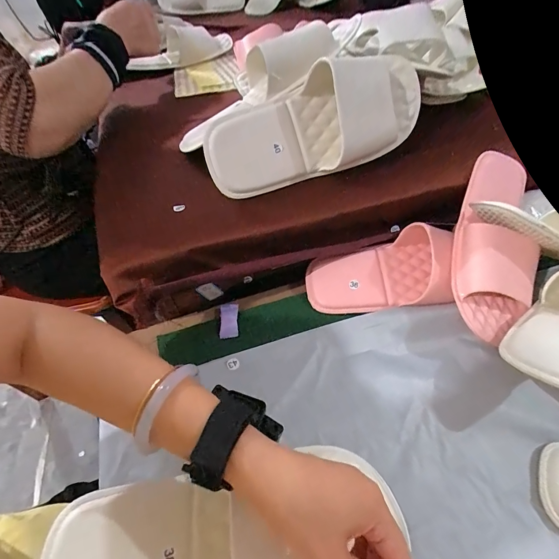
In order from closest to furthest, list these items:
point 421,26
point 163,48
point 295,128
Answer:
point 295,128, point 421,26, point 163,48

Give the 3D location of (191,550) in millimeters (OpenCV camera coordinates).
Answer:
(-69, 211, 258)

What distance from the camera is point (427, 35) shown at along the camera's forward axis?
48.6 centimetres

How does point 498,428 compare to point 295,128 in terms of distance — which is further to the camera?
point 295,128

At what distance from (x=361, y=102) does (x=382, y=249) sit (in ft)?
0.563

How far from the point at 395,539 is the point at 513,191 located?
0.412m

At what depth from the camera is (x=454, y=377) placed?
1.134ft

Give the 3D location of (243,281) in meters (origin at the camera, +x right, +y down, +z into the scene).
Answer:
(-0.045, 0.003, 0.417)

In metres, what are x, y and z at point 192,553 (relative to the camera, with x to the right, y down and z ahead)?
(-0.067, 0.213, 0.257)

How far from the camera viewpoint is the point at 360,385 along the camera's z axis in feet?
1.132

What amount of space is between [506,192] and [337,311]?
260mm

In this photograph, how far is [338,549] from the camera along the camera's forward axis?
0.189 meters

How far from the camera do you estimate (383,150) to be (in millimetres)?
408

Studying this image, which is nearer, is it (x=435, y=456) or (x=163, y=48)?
(x=435, y=456)

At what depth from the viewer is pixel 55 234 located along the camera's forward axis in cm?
63.9

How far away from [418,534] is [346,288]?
242 mm

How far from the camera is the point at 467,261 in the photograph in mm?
360

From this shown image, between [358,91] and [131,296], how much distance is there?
1.074ft

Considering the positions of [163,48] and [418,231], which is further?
[163,48]

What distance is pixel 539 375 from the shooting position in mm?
288

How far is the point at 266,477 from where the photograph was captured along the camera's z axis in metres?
0.193

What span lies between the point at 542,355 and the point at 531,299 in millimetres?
90

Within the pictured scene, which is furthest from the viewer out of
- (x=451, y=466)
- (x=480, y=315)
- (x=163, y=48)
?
(x=163, y=48)
